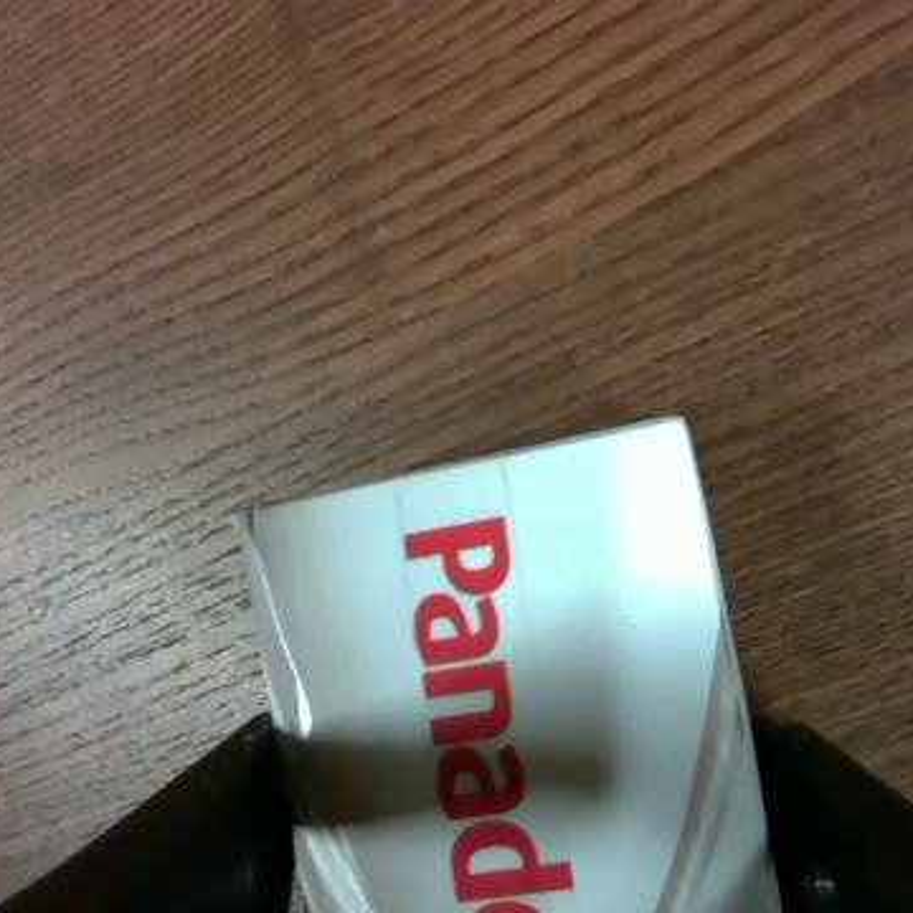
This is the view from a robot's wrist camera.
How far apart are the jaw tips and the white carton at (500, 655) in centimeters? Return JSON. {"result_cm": 2.6}
